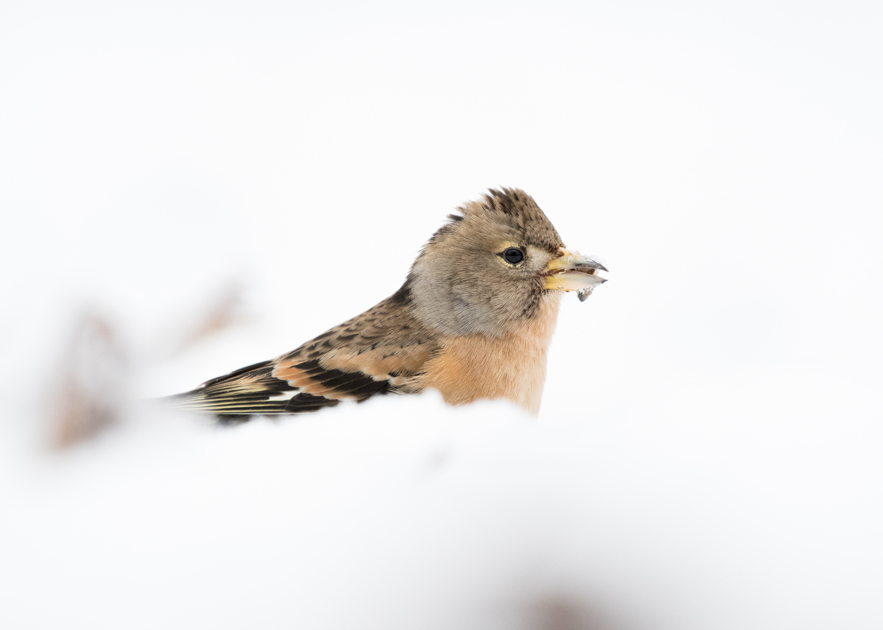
Q1. What depth does the camera see the bird at, in centimetres? Roughly is fine. Format: JSON
A1. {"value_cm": 24}

